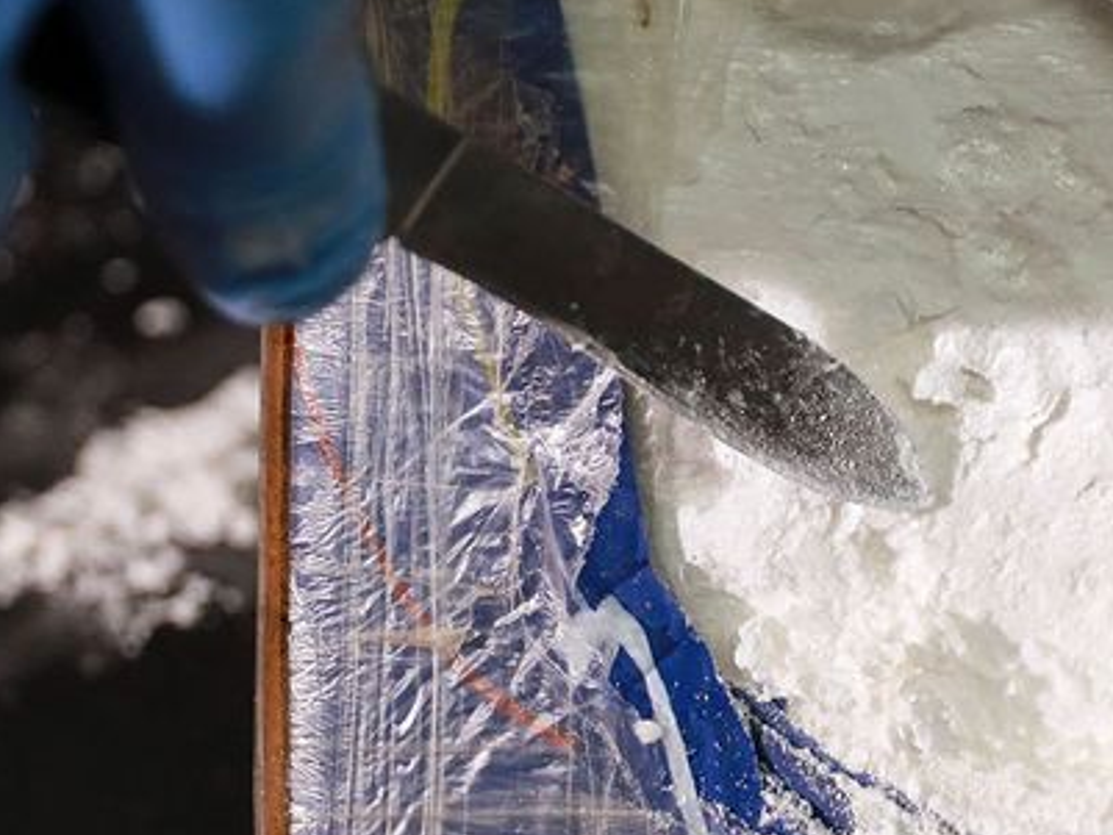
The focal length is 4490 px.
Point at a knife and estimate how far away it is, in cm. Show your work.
Location: (642, 309)
Edge pixels: (387, 142), (928, 497)
Apparent span = sqrt((928 - 387)**2 + (497 - 142)**2) = 647 px
Real span ~ 6.3 cm
Distance from the camera = focal length * real span / apparent span = 4490 * 6.3 / 647 = 43.7 cm
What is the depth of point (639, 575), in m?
0.463
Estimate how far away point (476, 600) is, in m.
0.469
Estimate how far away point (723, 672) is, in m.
0.467
